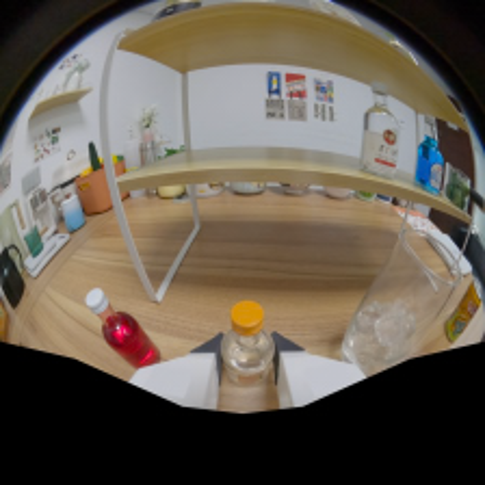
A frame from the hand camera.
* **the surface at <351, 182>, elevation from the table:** 15 centimetres
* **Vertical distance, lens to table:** 18 centimetres
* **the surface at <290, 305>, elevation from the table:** 0 centimetres
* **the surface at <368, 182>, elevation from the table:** 16 centimetres
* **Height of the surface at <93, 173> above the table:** 15 centimetres
